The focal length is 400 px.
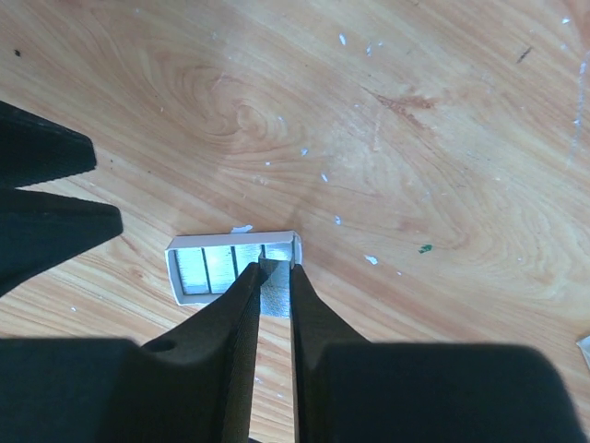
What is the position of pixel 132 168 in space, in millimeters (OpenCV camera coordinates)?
(-70, -23, 169)

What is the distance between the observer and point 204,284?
0.600 ft

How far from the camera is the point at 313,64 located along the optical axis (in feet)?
0.500

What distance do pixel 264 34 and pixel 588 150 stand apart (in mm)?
143

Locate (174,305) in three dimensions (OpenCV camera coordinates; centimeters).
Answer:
(-6.0, 4.2, 19.8)

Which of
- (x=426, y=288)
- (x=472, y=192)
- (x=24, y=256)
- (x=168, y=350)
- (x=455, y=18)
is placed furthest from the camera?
(x=426, y=288)

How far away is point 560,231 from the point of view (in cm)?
18.2

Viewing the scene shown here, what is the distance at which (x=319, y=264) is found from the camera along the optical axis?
7.43 inches

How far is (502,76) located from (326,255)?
0.104 m

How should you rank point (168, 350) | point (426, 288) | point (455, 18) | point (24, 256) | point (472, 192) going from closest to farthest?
point (168, 350)
point (24, 256)
point (455, 18)
point (472, 192)
point (426, 288)

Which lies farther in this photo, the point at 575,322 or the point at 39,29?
the point at 575,322

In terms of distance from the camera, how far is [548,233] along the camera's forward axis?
0.183 meters

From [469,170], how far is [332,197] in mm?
60

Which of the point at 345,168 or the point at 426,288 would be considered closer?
the point at 345,168

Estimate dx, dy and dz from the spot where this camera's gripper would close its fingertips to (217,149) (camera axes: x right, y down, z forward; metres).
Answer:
(-0.025, -0.049, 0.017)

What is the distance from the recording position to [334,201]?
176 millimetres

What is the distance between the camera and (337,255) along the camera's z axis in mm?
187

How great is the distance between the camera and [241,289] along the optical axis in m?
0.113

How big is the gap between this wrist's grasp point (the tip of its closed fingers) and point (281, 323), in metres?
0.063

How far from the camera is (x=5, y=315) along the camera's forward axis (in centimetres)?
20.0

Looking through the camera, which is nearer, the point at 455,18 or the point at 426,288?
the point at 455,18

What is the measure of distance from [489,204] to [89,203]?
0.521ft

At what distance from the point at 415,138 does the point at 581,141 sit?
0.070m

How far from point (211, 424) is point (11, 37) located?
0.163 m

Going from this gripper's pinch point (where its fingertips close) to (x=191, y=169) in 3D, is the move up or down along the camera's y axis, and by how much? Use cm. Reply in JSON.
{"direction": "up", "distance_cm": 4.1}

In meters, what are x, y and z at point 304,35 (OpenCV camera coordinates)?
(0.004, -0.070, 0.148)

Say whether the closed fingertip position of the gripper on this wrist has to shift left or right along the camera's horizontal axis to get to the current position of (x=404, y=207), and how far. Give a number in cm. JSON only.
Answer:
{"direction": "right", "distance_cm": 5.6}
